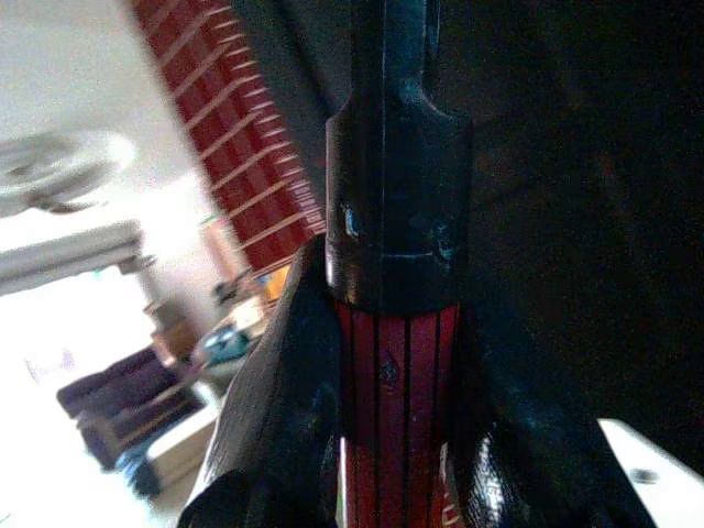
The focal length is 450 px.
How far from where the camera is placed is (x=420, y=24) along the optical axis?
0.059 m

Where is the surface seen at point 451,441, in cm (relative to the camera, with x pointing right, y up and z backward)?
(1.5, -3.0, -7.5)

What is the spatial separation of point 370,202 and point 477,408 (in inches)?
1.23

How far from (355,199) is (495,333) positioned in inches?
1.08

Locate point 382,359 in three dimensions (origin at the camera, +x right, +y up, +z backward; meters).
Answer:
(0.003, -0.015, -0.068)

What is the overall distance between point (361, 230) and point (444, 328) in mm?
19

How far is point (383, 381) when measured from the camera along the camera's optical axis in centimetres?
6.9

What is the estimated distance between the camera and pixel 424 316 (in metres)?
0.066

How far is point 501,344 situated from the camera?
63 mm

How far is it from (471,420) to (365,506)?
34mm

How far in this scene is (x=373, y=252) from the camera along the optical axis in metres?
0.063

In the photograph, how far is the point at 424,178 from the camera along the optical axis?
61mm

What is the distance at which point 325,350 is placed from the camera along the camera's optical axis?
6.4 centimetres

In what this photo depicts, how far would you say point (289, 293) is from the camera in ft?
0.243

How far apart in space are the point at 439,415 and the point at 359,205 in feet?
0.119

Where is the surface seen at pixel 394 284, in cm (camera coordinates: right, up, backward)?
(0.5, -0.3, -6.3)

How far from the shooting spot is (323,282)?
0.243 ft
